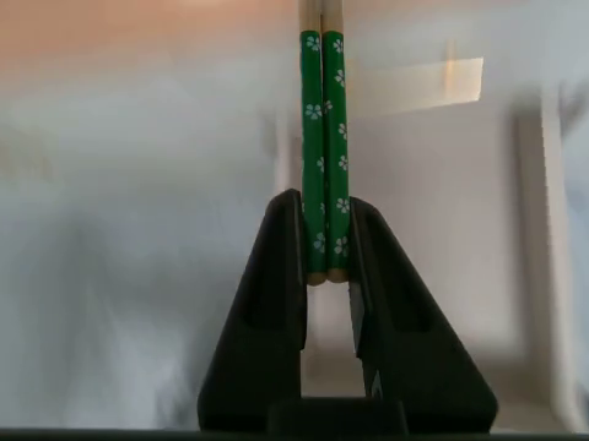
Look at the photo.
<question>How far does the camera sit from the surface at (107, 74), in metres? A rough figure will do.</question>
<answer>0.39 m</answer>
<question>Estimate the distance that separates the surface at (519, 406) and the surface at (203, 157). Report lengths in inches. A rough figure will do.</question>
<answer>22 in</answer>
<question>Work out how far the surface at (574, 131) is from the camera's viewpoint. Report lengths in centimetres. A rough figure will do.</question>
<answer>57 cm</answer>
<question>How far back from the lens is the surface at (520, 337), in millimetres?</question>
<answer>558 mm</answer>
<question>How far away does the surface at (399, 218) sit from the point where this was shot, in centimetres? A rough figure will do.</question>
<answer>64 cm</answer>
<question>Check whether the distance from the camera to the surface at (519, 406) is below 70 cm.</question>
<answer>Yes</answer>
